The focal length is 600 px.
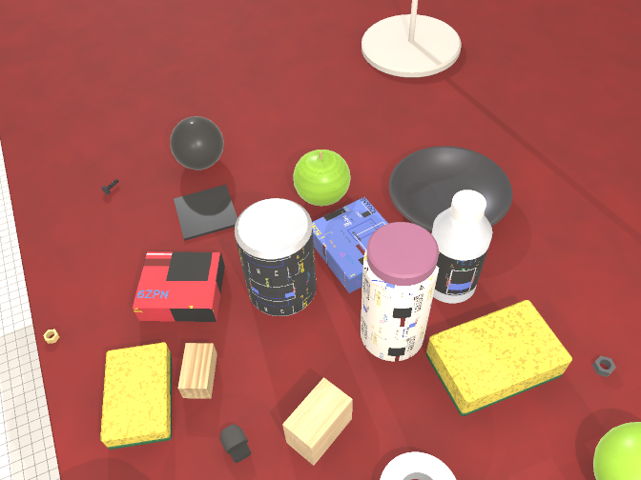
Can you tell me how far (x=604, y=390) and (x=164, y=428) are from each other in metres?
0.41

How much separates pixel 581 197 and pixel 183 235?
469 millimetres

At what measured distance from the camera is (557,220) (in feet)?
2.27

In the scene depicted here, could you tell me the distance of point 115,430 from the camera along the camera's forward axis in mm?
529

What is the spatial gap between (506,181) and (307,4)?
0.50 meters

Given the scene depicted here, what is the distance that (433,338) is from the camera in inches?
22.21

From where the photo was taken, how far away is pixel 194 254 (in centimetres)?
64.3

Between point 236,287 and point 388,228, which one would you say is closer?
point 388,228

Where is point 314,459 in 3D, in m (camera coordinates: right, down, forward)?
(-0.006, 0.192, 0.520)

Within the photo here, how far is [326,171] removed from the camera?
67.2 centimetres

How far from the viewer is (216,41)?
0.94m

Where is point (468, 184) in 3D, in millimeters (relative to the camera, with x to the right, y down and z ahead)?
(178, -67, 726)

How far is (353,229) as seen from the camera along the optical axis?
0.66 meters

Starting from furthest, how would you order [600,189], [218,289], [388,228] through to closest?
1. [600,189]
2. [218,289]
3. [388,228]

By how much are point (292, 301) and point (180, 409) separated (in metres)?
0.15

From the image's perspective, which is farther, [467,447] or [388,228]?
[467,447]

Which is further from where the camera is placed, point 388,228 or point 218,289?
point 218,289

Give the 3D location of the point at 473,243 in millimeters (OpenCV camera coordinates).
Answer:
(141, 3, 556)

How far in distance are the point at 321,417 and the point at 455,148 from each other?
38.2 cm

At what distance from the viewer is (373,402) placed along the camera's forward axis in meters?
0.56

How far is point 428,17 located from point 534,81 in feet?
0.65

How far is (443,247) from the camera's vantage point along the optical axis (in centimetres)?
56.7

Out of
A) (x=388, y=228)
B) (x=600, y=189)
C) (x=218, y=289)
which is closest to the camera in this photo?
(x=388, y=228)
